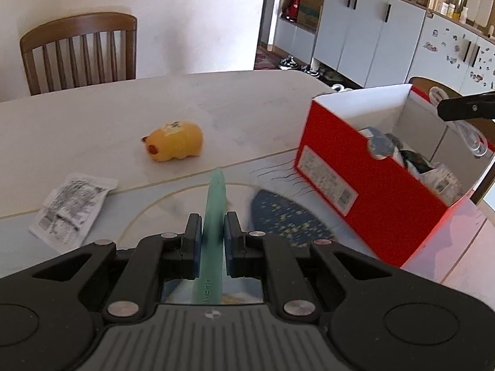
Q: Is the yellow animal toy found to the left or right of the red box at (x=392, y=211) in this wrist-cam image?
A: Left.
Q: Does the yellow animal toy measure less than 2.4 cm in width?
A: No.
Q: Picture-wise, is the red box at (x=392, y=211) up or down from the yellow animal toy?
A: Down.
